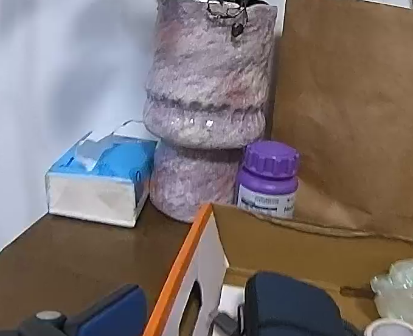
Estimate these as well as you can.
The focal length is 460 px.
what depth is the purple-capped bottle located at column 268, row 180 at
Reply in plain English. The purple-capped bottle located at column 268, row 180 lies at roughly 443 mm from the camera.
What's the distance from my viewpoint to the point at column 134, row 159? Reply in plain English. Seen from the camera, the point at column 134, row 159 lies at a depth of 504 mm.
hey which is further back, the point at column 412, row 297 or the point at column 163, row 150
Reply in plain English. Of the two, the point at column 412, row 297 and the point at column 163, row 150, the farther is the point at column 163, row 150.
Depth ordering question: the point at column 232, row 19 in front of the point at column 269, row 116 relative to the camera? yes
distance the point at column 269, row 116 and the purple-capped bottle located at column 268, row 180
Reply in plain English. The 3D distance between the point at column 269, row 116 and the purple-capped bottle located at column 268, row 180 comes to 100 mm.
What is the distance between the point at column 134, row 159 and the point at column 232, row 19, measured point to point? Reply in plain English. Measured point to point, the point at column 134, row 159 and the point at column 232, row 19 are 190 mm apart.
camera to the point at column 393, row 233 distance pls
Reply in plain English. Along the camera's viewing axis, the point at column 393, row 233 is 457 mm out.
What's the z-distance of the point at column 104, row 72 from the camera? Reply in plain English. The estimated depth of the point at column 104, row 72 from the camera is 600 mm.
